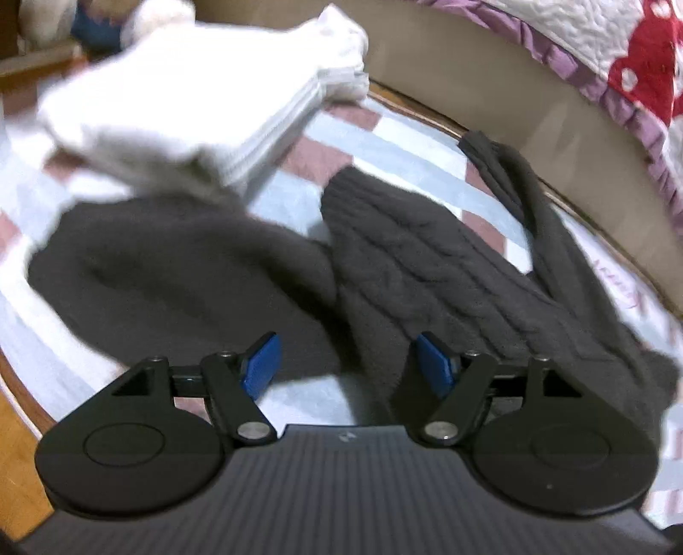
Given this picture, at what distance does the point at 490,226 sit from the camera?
1.123 feet

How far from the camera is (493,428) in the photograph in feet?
0.199

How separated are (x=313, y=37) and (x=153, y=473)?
1.514 feet

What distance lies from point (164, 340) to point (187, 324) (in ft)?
0.061

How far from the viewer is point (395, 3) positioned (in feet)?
1.188

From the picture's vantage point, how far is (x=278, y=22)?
18.00 inches

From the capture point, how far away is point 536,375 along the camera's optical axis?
81mm

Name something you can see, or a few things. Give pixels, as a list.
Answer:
- checked bedspread [376, 141]

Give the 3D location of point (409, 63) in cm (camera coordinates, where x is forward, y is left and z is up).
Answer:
(43.0, -10.2, 34.4)

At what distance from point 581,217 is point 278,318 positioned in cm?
51.6

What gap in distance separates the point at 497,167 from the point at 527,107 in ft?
0.393

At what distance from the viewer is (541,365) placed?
0.286 ft

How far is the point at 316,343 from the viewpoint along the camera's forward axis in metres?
0.204

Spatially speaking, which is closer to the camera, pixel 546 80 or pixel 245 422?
pixel 245 422

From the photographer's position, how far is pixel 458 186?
36.1 centimetres

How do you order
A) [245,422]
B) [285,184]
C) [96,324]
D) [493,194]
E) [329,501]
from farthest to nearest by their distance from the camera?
[493,194] → [285,184] → [96,324] → [245,422] → [329,501]

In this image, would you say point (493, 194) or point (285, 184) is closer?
point (285, 184)

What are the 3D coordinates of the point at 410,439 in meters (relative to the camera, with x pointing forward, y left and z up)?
(0.063, -0.014, -0.036)
